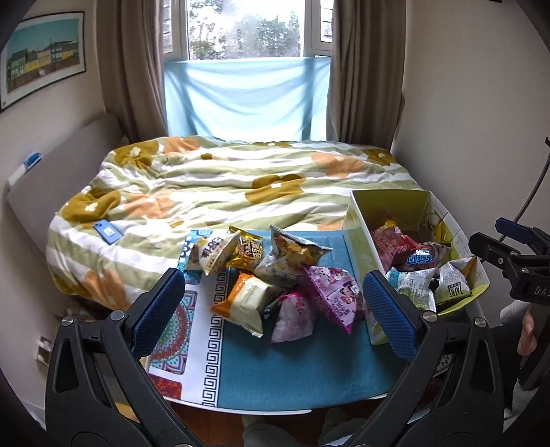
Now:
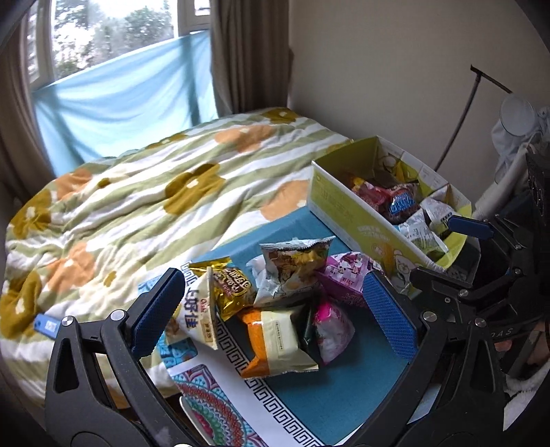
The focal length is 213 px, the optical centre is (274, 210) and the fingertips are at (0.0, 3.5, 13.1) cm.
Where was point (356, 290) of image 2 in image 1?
[323, 295]
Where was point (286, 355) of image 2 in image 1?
[245, 308]
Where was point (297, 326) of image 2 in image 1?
[269, 297]
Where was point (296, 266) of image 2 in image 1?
[287, 251]
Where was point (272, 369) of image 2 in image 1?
[232, 315]
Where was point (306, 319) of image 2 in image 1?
[277, 296]
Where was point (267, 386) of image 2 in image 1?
[222, 329]
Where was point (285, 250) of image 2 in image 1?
[285, 236]
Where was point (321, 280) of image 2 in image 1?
[304, 275]
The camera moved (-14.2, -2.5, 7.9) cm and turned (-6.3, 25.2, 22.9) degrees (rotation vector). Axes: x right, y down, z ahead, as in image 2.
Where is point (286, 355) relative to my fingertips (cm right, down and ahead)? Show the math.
Match in image 1: (245, 308)
Lens distortion: large, but it has little effect on this depth
Without the rotation = (245, 308) rotated by (6.3, -25.2, -22.9) degrees = (186, 314)
Disparity in x = 186 − 286 = -100 px
Pixels from centre = 186 − 274 = -88 px
Depth = (focal length × move right − pixels from centre × move ahead) / disparity = (213 × (-14.2) − (-88) × 7.9) / (-100) = (-3024.6 − (-695.2)) / (-100) = -2329.4 / (-100) = 23.3 cm
Right of the camera ≈ 1.6 cm
Down from the camera ≈ 19.2 cm
Offset = (right, down, depth) − fingertips = (1.6, 19.2, 23.3) − (0.0, 3.5, 13.1) = (1.6, 15.7, 10.2) cm
If I closed now, would that point be between the fingertips? no
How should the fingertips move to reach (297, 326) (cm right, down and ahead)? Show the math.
Match in image 1: (269, 297)
Lens distortion: large, but it has little effect on this depth
Without the rotation = (269, 297) rotated by (6.3, -25.2, -22.9) degrees = (206, 290)
Disparity in x = 206 − 297 = -91 px
Pixels from centre = 206 − 274 = -68 px
Depth = (focal length × move right − pixels from centre × move ahead) / disparity = (213 × (-14.2) − (-68) × 7.9) / (-91) = (-3024.6 − (-537.2)) / (-91) = -2487.4 / (-91) = 27.3 cm
Right of the camera ≈ 3.4 cm
Down from the camera ≈ 16.7 cm
Offset = (right, down, depth) − fingertips = (3.4, 16.7, 27.3) − (0.0, 3.5, 13.1) = (3.4, 13.2, 14.2) cm
If I closed now, would that point be between the fingertips? no
